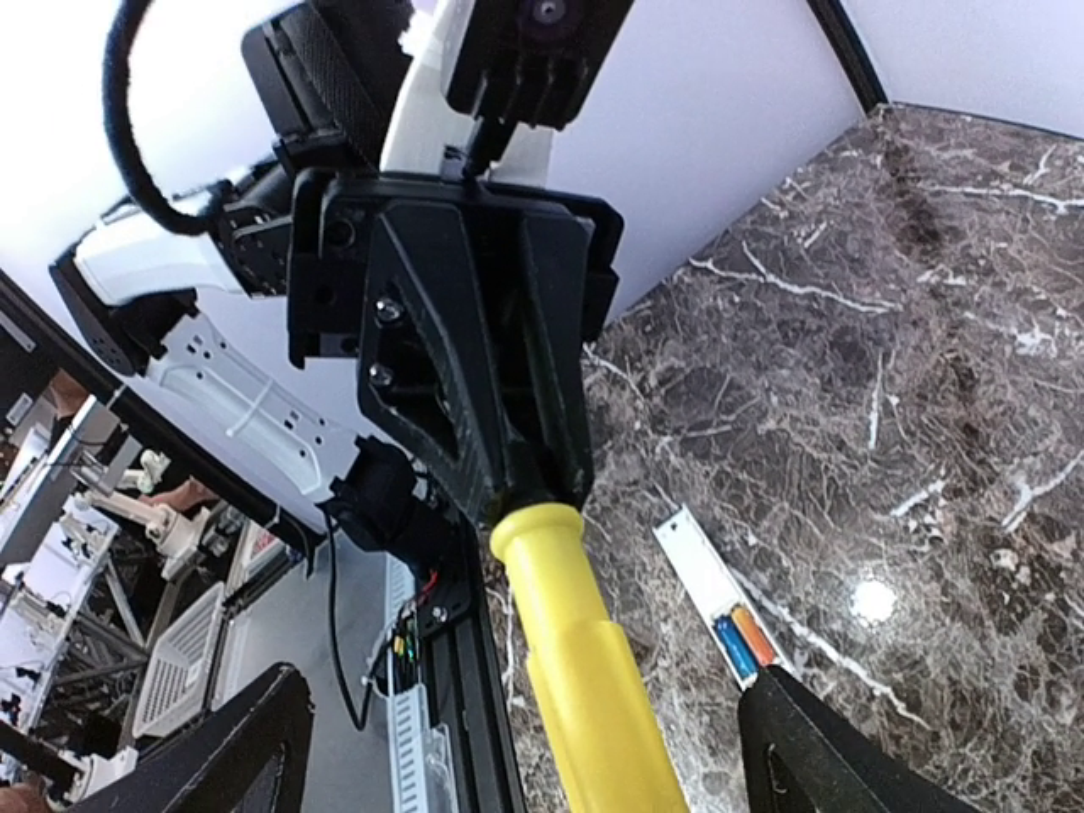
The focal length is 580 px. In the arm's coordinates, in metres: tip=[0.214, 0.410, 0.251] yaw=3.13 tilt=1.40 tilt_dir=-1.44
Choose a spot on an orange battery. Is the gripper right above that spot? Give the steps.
Orange battery: at (742, 619)
Going straight down, the gripper lands at: (527, 702)
Gap right in the image ~ -0.015 m (measured parallel to the ground, though from here the point appears right of the landing spot)
Gap up in the image ~ 0.123 m
Image right, in the arm's axes = (cos(yaw), sin(yaw)) = (cos(3.13), sin(3.13)) = (-1.000, 0.012)
Image up, in the arm's axes = (-sin(yaw), cos(yaw)) = (-0.012, -1.000)
Move = gap right * image right + gap up * image up = -0.015 * (-1.000, 0.012) + 0.123 * (-0.012, -1.000) = (0.014, -0.123) m
Goal = tip + move = (0.214, 0.410) + (0.014, -0.123) = (0.228, 0.287) m
Distance to move = sqrt(0.014**2 + (-0.123)**2) = 0.124 m
Lined up (within 0.02 m)? 0.124 >= 0.02, so no
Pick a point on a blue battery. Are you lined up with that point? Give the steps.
Blue battery: at (739, 652)
Going straight down, the gripper lands at: (527, 702)
Gap right in the image ~ -0.022 m (measured parallel to the ground, though from here the point appears right of the landing spot)
Gap up in the image ~ 0.104 m
Image right, in the arm's axes = (cos(yaw), sin(yaw)) = (cos(3.13), sin(3.13)) = (-1.000, 0.012)
Image up, in the arm's axes = (-sin(yaw), cos(yaw)) = (-0.012, -1.000)
Move = gap right * image right + gap up * image up = -0.022 * (-1.000, 0.012) + 0.104 * (-0.012, -1.000) = (0.021, -0.104) m
Goal = tip + move = (0.214, 0.410) + (0.021, -0.104) = (0.235, 0.306) m
Distance to move = sqrt(0.021**2 + (-0.104)**2) = 0.106 m
Lined up (within 0.02 m)? 0.106 >= 0.02, so no
